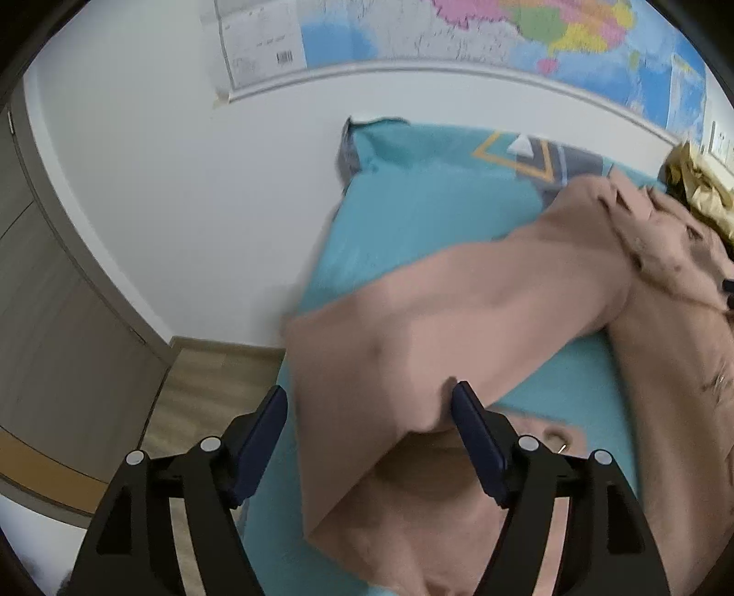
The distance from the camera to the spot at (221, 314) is 90 centimeters.
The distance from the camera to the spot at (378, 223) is 26 centimeters.
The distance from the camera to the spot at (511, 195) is 29 centimeters.
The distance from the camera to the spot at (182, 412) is 95 centimeters.
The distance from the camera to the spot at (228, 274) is 72 centimeters.
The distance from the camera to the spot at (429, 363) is 12 centimeters.
